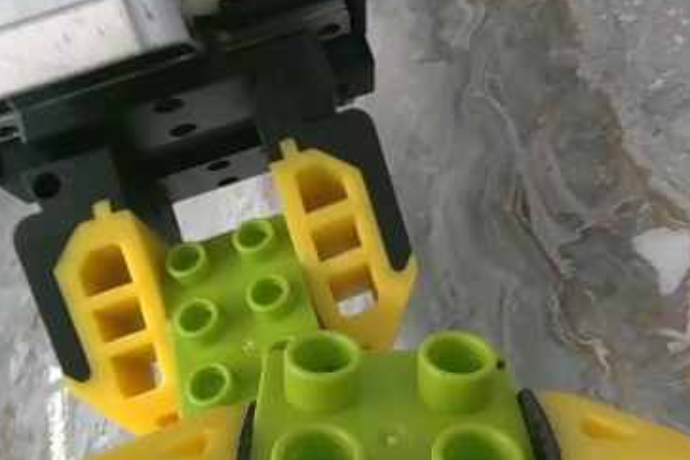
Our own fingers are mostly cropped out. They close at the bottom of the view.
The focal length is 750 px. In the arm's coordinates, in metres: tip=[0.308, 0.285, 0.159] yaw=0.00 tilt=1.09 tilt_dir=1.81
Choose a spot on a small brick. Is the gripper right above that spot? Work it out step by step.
Small brick: pixel (394, 455)
Going straight down, the gripper lands at: (389, 441)
Offset right in the image: about 0.007 m
Offset up in the image: about -0.005 m
Image right, in the arm's axes = (cos(yaw), sin(yaw)) = (cos(0.00), sin(0.00)) = (1.000, 0.000)
Image up, in the arm's axes = (-sin(yaw), cos(yaw)) = (0.000, 1.000)
Move = offset right * image right + offset up * image up = 0.007 * (1.000, 0.000) + (-0.005) * (0.000, 1.000) = (0.007, -0.005) m
Target = tip + move = (0.308, 0.285) + (0.007, -0.005) = (0.315, 0.280) m
Distance to move = sqrt(0.007^2 + (-0.005)^2) = 0.009 m
Lined up (within 0.02 m)? 0.009 < 0.02, so yes
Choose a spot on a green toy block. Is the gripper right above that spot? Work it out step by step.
Green toy block: pixel (227, 308)
Going straight down, the gripper lands at: (389, 441)
Offset right in the image: about -0.054 m
Offset up in the image: about 0.042 m
Image right, in the arm's axes = (cos(yaw), sin(yaw)) = (cos(0.00), sin(0.00)) = (1.000, 0.000)
Image up, in the arm's axes = (-sin(yaw), cos(yaw)) = (0.000, 1.000)
Move = offset right * image right + offset up * image up = -0.054 * (1.000, 0.000) + 0.042 * (0.000, 1.000) = (-0.054, 0.042) m
Target = tip + move = (0.308, 0.285) + (-0.054, 0.042) = (0.254, 0.327) m
Distance to move = sqrt((-0.054)^2 + 0.042^2) = 0.068 m
Lined up (within 0.02 m)? 0.068 >= 0.02, so no
